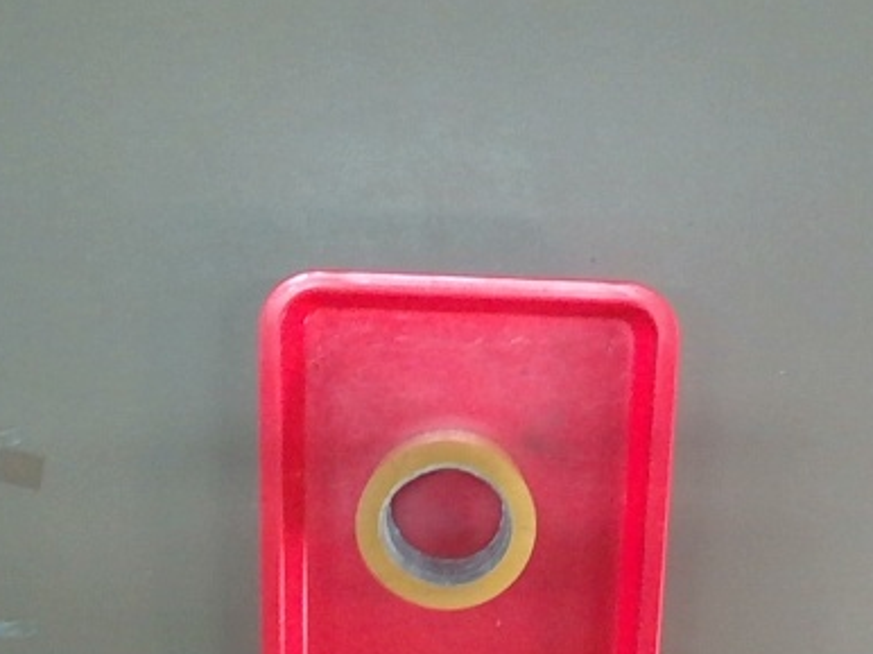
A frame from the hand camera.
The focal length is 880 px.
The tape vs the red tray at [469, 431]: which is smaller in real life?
The tape

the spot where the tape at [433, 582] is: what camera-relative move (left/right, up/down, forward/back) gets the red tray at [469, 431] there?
22 mm to the left, then 97 mm down, then 27 mm back

